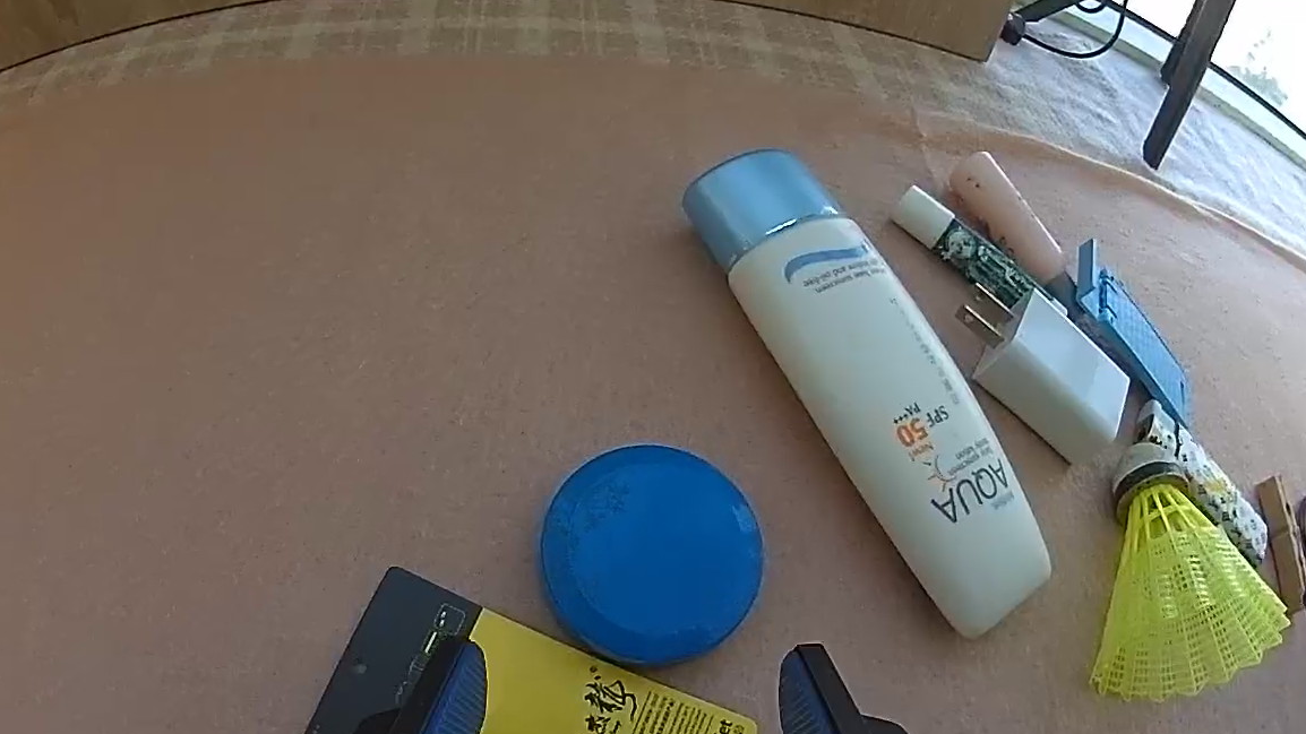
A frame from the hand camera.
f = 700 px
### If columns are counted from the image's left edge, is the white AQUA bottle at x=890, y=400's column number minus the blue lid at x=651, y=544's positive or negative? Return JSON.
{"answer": "positive"}

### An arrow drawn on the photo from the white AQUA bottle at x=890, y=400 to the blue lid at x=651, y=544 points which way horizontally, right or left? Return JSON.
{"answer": "left"}

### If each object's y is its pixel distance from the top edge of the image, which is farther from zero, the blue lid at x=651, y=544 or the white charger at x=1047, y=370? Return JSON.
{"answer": "the blue lid"}

